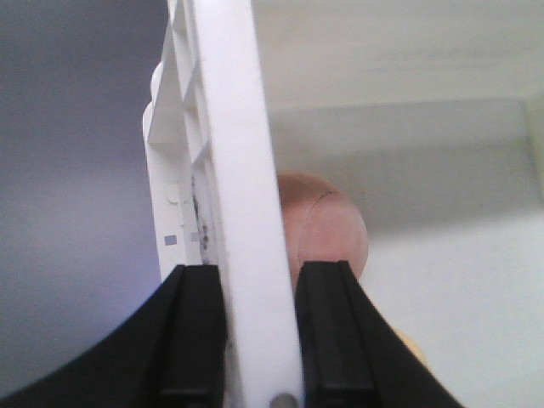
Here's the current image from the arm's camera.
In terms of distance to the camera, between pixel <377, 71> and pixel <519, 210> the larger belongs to pixel <519, 210>.
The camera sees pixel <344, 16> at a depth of 21.6 centimetres.
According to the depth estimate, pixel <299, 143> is 35.8 centimetres from the camera.
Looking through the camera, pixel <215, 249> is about 10.4 centimetres away.
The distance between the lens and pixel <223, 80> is 9.6 centimetres.
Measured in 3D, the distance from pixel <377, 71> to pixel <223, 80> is 24.9 centimetres.
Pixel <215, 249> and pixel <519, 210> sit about 41.5 centimetres from each other.
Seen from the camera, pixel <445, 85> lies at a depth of 37.0 centimetres.
